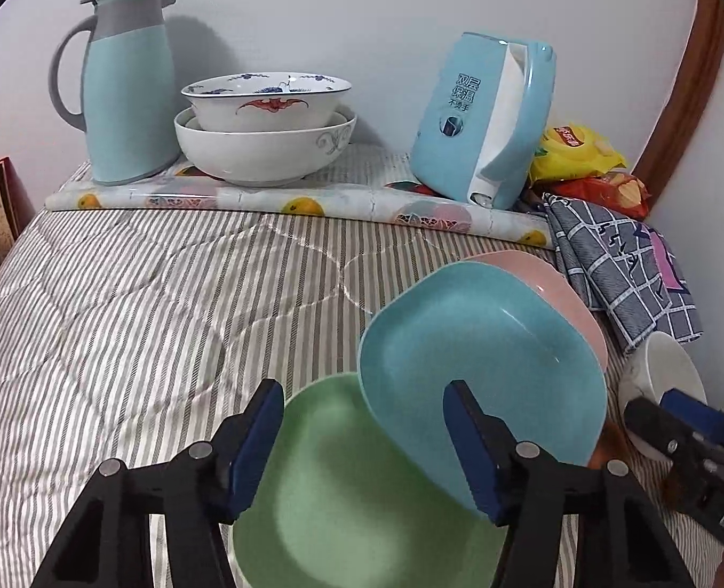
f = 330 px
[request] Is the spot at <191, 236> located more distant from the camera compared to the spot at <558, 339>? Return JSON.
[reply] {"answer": true}
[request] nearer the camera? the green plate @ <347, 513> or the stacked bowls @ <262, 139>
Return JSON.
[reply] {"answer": "green plate"}
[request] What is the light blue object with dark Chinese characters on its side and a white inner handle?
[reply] An electric kettle
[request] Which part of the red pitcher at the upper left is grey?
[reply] The pitcher is teal, not red; its handle and top are grey.
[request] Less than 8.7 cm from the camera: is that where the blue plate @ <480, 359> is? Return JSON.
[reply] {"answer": false}
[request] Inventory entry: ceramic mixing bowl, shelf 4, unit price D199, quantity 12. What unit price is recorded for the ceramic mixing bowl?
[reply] The recorded unit price is D199.
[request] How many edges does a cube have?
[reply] A cube has twelve edges.
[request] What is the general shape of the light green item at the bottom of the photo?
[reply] The light green item is roughly round, with a curved rim.
